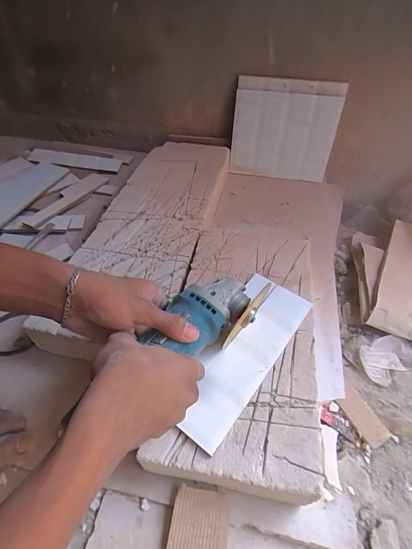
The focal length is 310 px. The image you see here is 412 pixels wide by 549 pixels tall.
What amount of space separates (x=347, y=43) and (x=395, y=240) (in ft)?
1.429

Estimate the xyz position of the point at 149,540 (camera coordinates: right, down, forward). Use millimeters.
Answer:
(-63, 297, 342)

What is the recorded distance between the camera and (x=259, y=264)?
51.3 cm

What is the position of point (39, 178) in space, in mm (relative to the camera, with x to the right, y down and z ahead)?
(-427, -247, 786)

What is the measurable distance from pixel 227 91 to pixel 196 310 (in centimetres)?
65.8

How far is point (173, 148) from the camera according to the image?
30.45 inches

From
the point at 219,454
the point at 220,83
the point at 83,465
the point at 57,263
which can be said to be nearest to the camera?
the point at 83,465

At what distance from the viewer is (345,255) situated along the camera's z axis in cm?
77.1

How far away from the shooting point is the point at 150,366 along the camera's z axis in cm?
26.3

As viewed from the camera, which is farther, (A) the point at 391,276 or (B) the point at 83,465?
(A) the point at 391,276

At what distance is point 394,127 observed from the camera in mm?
762

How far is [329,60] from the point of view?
0.639 meters

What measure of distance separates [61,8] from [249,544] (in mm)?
1084

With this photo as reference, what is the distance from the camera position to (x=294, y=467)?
0.322m

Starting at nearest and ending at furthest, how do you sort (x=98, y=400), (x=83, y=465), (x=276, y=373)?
1. (x=83, y=465)
2. (x=98, y=400)
3. (x=276, y=373)

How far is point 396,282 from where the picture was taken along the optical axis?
69.2 centimetres

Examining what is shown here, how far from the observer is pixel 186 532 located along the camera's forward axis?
0.335m

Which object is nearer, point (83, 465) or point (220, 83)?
point (83, 465)

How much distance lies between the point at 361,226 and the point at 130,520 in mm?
870

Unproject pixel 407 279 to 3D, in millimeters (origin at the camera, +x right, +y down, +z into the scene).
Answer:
(463, 11, 705)

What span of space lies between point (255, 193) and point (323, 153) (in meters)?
0.201

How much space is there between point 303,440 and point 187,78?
0.856m

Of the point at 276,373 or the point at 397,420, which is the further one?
the point at 397,420
